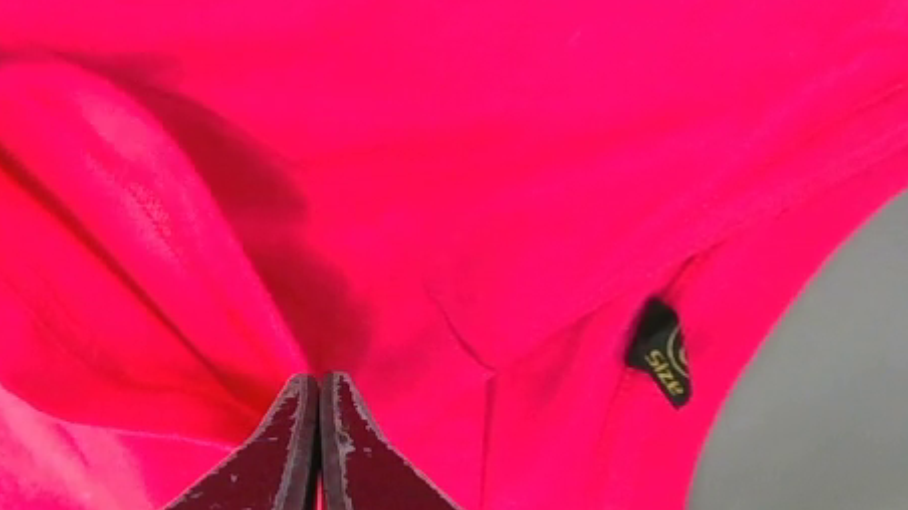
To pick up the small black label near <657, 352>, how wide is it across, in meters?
0.012m

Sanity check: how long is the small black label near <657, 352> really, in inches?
0.7in

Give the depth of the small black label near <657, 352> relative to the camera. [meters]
0.167m

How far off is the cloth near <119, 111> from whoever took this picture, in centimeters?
17.6cm

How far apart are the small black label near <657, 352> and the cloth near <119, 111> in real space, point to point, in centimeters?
12.9cm

